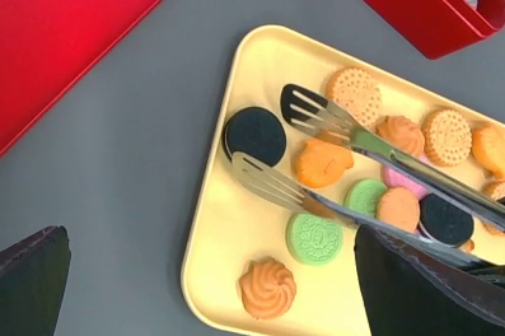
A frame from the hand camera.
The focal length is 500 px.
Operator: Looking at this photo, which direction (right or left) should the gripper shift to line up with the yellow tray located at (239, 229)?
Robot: Right.
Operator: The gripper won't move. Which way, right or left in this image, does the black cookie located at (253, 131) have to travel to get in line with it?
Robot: Left.
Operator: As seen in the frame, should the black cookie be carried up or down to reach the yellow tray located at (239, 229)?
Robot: Down.
